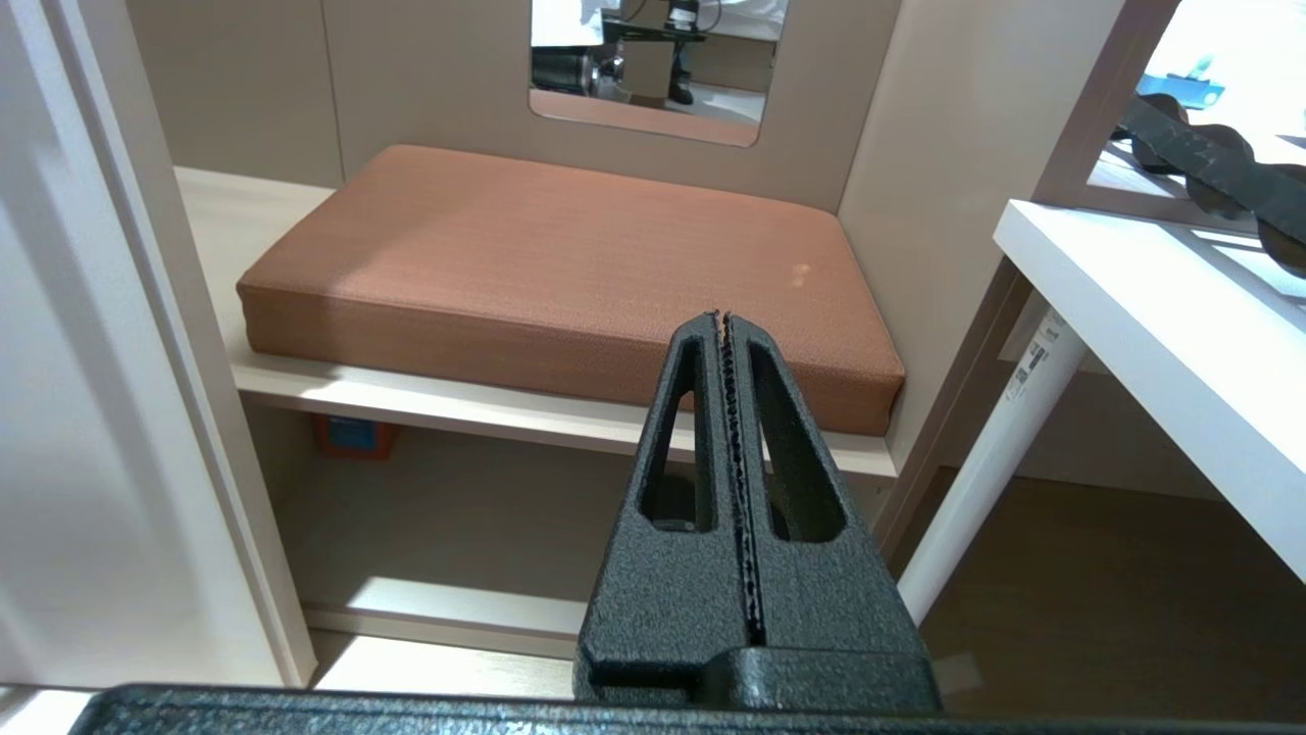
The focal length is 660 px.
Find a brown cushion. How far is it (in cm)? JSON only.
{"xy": [571, 256], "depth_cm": 76.3}
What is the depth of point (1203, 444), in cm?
31.0
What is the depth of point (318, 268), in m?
0.663
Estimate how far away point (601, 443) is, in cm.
67.0
